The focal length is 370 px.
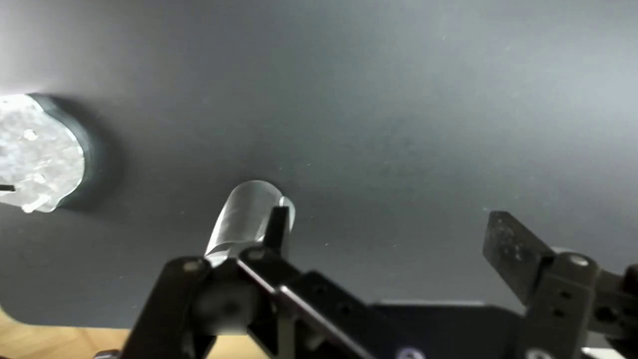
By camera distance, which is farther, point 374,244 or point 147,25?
point 374,244

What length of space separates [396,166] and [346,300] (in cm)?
53.2

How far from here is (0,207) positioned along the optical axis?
24.22 inches

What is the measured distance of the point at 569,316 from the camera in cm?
8.3

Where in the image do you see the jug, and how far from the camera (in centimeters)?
(244, 212), 50.5 centimeters

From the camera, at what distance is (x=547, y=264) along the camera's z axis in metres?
0.122

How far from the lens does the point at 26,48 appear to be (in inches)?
20.85

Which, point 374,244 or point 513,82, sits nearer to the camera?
point 513,82

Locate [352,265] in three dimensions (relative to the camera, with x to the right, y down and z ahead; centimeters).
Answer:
(5.8, 15.3, 66.8)

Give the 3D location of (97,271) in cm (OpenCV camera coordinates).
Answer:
(-40.5, 16.5, 66.4)

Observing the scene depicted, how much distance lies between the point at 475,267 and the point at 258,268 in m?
0.656

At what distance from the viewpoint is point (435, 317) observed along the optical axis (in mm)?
91

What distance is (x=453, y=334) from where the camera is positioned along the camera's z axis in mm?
85

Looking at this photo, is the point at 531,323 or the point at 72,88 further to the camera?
the point at 72,88

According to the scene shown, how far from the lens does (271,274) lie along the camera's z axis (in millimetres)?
105

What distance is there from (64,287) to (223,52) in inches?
20.63

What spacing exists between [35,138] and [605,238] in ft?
3.176

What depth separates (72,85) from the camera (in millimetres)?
549
